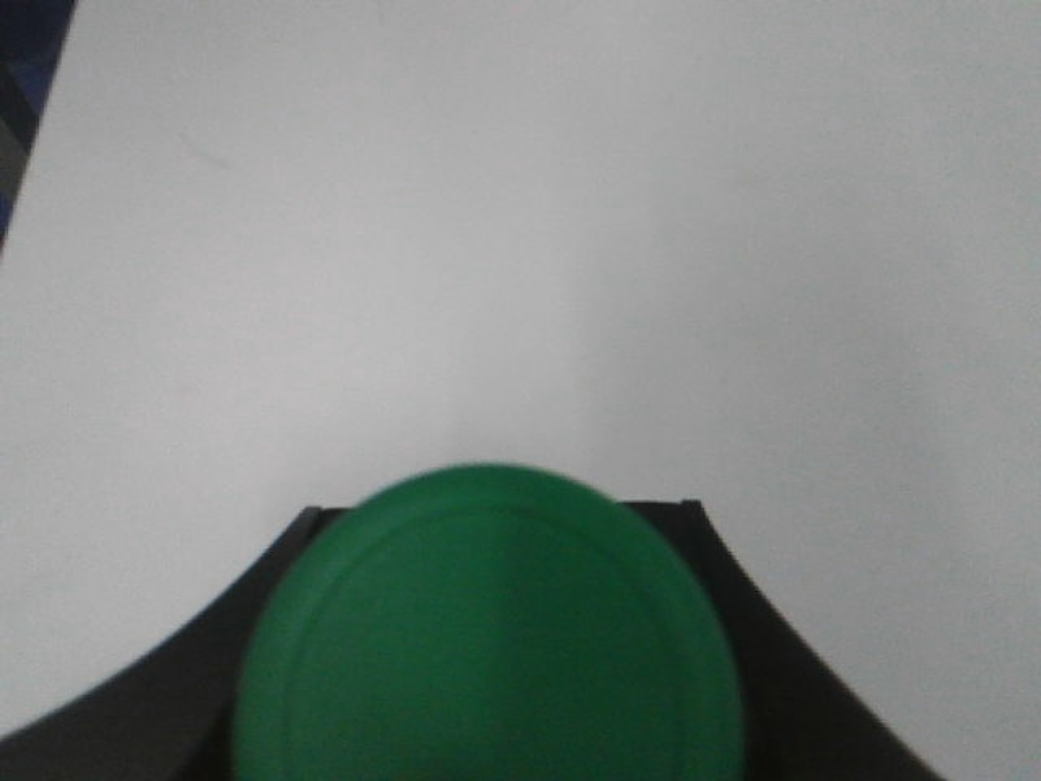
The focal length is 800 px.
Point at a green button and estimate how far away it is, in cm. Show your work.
Location: (496, 625)
Endpoints: (261, 623), (718, 623)
Apparent span = 718 - 261 = 457 px
Real span ≈ 4.2 cm
Depth = focal length * real span / apparent span = 800 * 4.2 / 457 = 7.4 cm
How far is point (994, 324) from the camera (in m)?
0.199
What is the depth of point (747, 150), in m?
0.227
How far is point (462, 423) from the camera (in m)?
0.189
